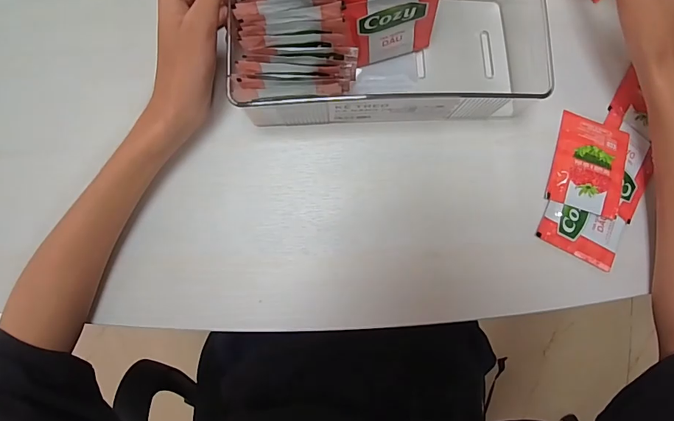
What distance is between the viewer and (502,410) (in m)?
1.042

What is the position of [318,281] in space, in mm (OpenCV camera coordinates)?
(-13, 51, 324)

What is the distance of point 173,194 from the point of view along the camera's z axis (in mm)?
323

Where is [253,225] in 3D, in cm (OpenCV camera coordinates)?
(-6.1, 1.1, 32.4)

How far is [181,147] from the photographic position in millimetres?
317

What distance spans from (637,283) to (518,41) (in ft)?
0.760

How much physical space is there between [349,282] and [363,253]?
0.077 ft

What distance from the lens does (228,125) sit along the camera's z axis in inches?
12.85

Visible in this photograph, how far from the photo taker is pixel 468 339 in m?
0.595

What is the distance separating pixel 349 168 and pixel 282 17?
0.121 meters

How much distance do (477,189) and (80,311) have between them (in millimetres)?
318

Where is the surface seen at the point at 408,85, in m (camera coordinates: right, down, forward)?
(0.053, -0.094, 0.331)

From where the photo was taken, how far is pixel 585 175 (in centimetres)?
31.9

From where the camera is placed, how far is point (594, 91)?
0.331 meters

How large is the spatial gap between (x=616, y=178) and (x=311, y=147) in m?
0.245

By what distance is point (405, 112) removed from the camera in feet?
0.976

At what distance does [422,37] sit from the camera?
316mm

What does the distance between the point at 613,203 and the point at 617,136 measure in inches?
2.24
